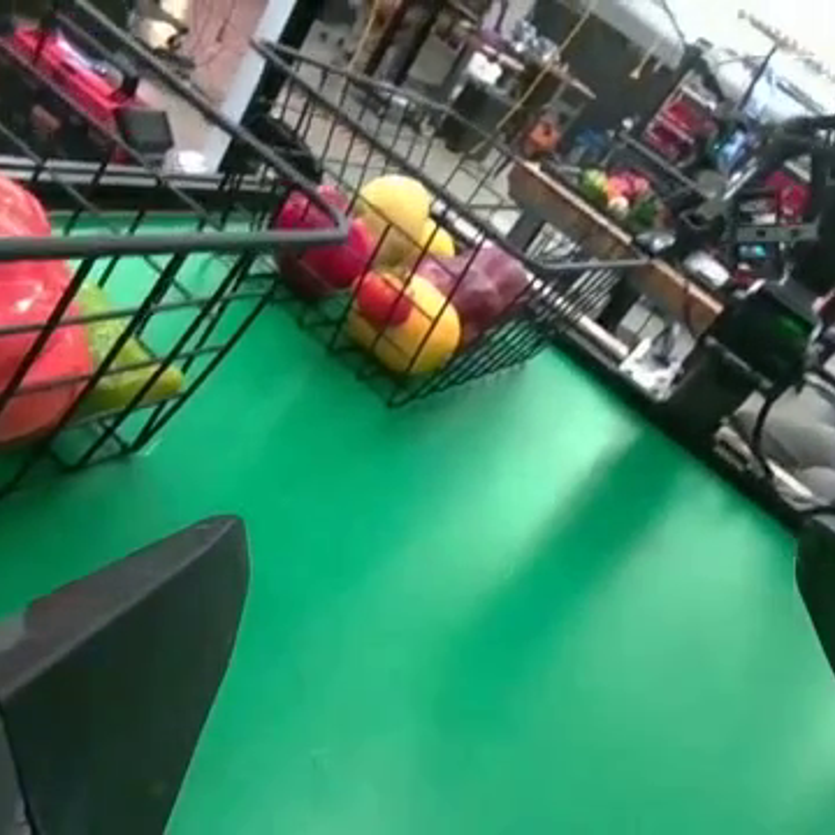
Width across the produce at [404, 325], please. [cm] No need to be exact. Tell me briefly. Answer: Somewhere near 7 cm.
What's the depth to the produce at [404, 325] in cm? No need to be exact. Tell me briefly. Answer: 44 cm from the camera.
